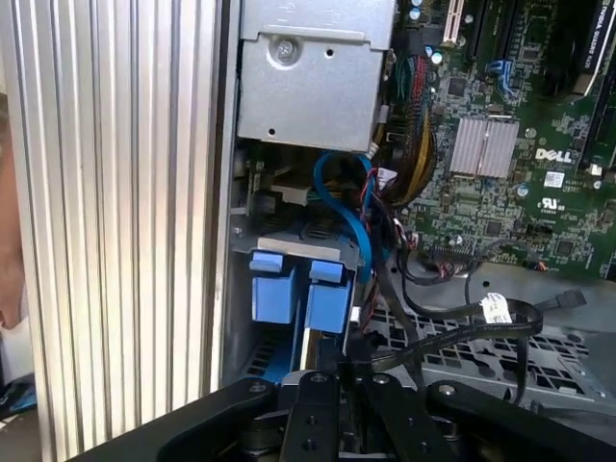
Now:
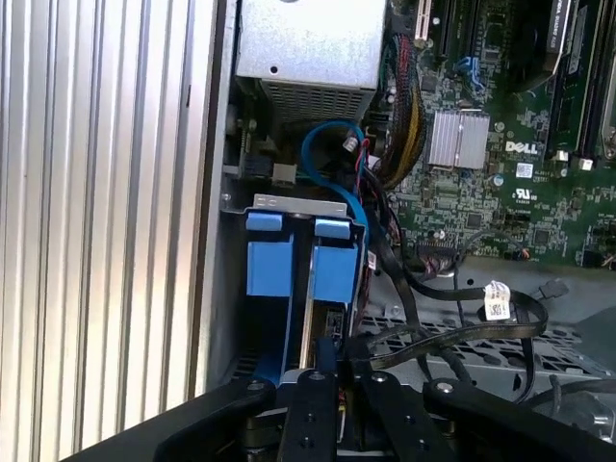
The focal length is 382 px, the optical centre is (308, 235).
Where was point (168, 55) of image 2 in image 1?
[198, 52]
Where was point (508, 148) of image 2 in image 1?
[538, 156]
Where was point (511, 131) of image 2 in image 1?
[544, 138]
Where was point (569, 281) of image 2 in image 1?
[589, 293]
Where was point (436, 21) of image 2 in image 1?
[469, 19]
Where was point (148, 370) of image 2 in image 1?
[189, 337]
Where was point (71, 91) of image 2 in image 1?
[113, 90]
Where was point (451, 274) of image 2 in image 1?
[466, 276]
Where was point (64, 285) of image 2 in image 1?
[117, 262]
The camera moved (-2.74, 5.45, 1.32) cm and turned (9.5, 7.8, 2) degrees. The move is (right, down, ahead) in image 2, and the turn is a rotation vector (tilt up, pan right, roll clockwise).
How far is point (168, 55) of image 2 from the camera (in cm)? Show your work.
Same point in image 1: (198, 52)
Lens distortion: small
Without the rotation = (198, 52) rotated by (-9.5, -7.8, -2) degrees = (143, 123)
Parallax in y = 123 - 55 = 68 px
Pixels from centre = 123 - 235 = -112 px
Depth = (focal length × move down - pixels from centre × move ahead) / parallax = (382 × 5.45 - (-112) × 1.32) / 68 = (2081.9 - (-147.84)) / 68 = 2229.74 / 68 = 32.8 cm
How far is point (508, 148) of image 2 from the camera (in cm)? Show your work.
Same point in image 1: (538, 156)
Lens distortion: small
Without the rotation = (538, 156) rotated by (-9.5, -7.8, -2) degrees = (467, 217)
Parallax in y = 217 - 148 = 69 px
Pixels from centre = 217 - 235 = -18 px
Depth = (focal length × move down - pixels from centre × move ahead) / parallax = (382 × 5.45 - (-18) × 1.32) / 69 = (2081.9 - (-23.76)) / 69 = 2105.66 / 69 = 30.5 cm
